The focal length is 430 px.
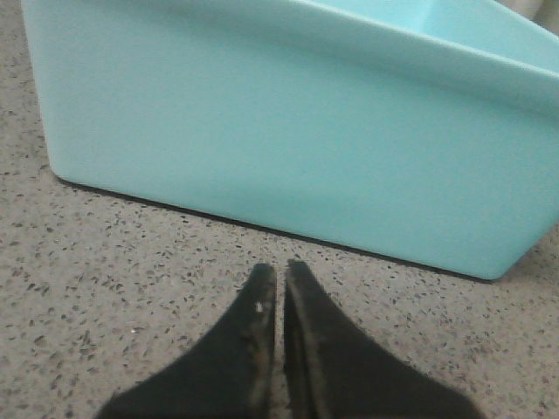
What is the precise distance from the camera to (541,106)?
0.151 meters

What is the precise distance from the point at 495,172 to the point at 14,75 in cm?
25.7

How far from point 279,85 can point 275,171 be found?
0.038 metres

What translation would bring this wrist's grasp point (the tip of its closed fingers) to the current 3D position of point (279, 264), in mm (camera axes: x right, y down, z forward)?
(0, -1, 71)

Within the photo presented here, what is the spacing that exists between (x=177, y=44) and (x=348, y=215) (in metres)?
0.098

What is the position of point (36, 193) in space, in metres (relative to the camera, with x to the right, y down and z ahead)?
(-0.102, 0.001, 0.182)

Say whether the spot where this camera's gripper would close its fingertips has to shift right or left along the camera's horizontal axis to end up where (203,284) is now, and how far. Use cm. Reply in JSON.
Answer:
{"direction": "left", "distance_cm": 2.9}

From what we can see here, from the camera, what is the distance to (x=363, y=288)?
19.0 cm

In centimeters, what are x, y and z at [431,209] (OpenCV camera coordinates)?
(6.4, 0.7, 18.4)

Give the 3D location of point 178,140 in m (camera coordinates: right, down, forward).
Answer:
(-0.040, -0.020, 0.170)

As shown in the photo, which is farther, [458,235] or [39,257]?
[458,235]

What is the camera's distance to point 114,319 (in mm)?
147

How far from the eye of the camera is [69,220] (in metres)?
0.175

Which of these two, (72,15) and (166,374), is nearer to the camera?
(166,374)

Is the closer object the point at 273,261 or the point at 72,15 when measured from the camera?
the point at 72,15

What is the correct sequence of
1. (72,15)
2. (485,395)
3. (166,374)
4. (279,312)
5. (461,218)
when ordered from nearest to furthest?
(166,374)
(279,312)
(72,15)
(485,395)
(461,218)

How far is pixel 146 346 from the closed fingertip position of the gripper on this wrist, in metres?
0.054

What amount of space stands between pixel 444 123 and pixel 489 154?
24 mm

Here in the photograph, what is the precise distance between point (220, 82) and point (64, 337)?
0.098 meters

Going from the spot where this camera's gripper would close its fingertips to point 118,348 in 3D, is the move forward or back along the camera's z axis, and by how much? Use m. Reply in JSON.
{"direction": "forward", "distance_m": 0.023}

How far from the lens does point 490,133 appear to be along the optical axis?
0.159 meters

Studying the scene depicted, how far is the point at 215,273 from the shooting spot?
0.174 m

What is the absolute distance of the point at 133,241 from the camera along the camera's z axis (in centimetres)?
17.6

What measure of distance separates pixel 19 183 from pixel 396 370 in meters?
0.178

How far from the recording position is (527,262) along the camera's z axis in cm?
24.2

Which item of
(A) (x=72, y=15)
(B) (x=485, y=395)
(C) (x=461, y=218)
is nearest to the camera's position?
(A) (x=72, y=15)

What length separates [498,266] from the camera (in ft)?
0.675
